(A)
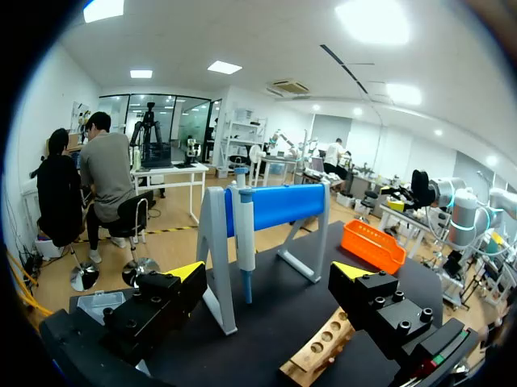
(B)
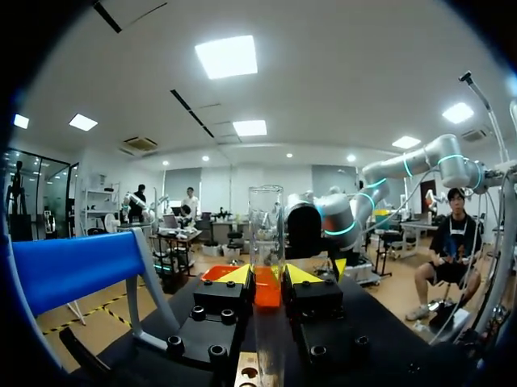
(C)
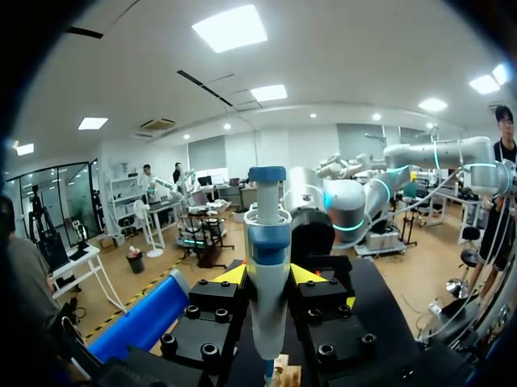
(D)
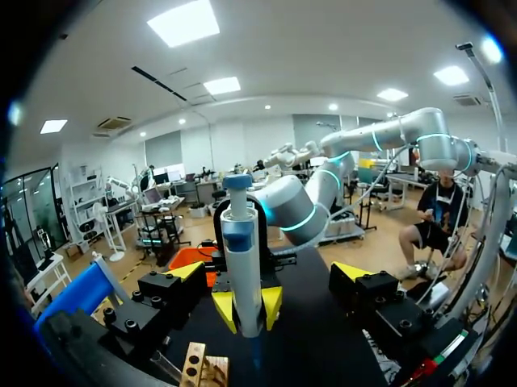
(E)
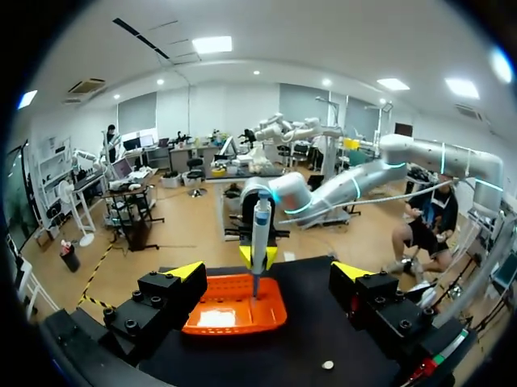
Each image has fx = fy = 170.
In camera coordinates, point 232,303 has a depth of 438 mm.
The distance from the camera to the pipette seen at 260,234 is 253 mm.
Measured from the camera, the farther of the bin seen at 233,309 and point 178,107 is point 178,107.
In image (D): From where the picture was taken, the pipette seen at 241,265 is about 108 mm away.
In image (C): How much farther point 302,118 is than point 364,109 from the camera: 1008 mm.
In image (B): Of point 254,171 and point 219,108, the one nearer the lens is point 219,108.
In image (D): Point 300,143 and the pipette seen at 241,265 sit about 5453 mm from each other.
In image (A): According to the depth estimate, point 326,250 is 609 mm from the camera.
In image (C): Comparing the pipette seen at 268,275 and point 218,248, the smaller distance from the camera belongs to the pipette seen at 268,275.
